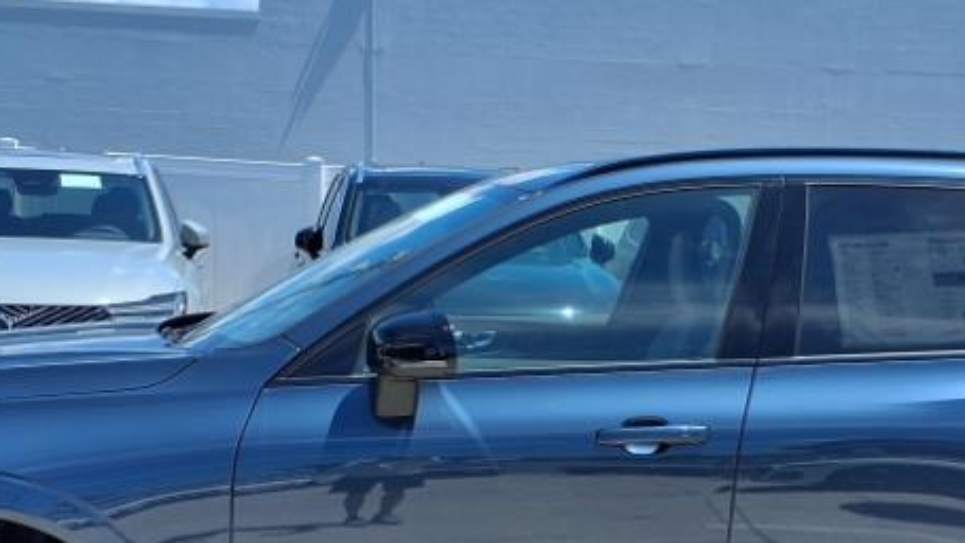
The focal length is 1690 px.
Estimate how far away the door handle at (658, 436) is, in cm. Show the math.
Edges: (595, 438), (706, 438)
Actual span ≈ 24.9 cm
Span in the image = 706 − 595 = 111 px
Distance = focal length × actual span ÷ span in the image = 1690 × 24.9 ÷ 111 = 379.1 cm
